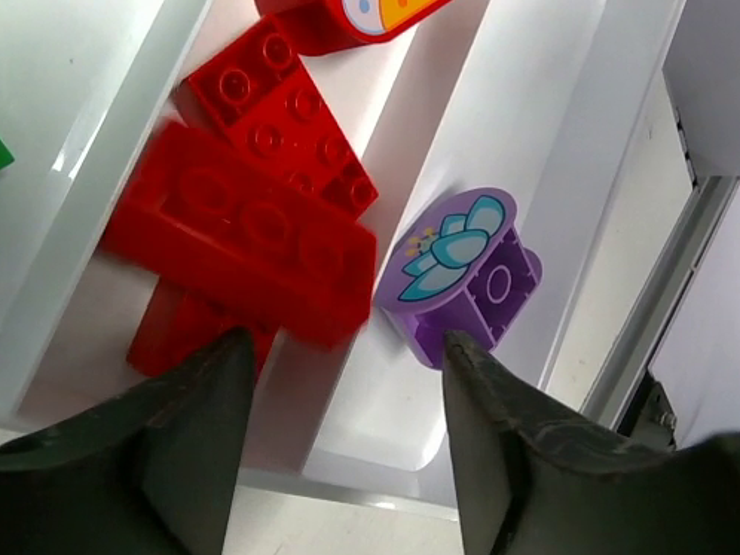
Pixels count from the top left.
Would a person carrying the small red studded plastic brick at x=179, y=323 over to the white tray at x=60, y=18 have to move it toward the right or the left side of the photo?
left

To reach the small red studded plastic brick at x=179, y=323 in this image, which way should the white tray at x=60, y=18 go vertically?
down

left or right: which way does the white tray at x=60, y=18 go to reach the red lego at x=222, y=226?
right

